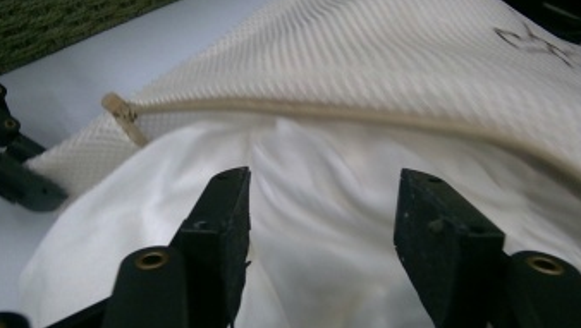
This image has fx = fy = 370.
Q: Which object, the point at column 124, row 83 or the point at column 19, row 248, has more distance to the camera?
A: The point at column 124, row 83 is further.
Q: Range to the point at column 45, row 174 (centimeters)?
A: That's 21.3 cm.
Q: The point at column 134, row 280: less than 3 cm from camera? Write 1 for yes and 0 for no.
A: 0
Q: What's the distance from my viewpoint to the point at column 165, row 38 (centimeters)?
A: Close to 34.4 cm.
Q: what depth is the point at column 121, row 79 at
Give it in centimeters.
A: Around 30.7 cm.
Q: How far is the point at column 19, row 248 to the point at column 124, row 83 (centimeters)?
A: 14.8 cm
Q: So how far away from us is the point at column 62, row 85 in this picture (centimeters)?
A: Around 30.1 cm.
